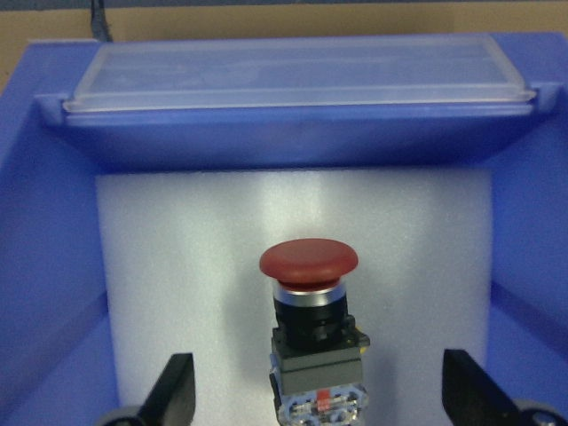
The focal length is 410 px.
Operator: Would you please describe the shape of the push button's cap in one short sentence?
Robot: The cap is round and slightly domed, like a mushroom.
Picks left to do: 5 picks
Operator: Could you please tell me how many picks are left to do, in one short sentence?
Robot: There are 5 picks left to do.
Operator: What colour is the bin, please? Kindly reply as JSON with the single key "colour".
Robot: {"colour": "blue"}
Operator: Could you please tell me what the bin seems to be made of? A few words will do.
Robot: Hard plastic
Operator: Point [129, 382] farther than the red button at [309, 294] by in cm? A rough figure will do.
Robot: 3 cm
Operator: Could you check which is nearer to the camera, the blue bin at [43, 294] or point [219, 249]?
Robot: The blue bin at [43, 294]
